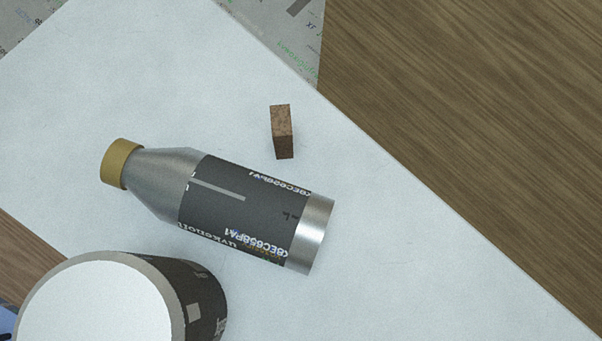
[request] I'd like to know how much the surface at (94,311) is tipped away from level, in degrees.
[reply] 0
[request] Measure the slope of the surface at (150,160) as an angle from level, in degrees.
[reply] 29
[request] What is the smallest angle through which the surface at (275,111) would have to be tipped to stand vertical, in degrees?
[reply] 89
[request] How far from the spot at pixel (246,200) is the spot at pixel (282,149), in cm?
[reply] 4.5
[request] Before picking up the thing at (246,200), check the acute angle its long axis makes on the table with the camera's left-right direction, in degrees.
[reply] 20
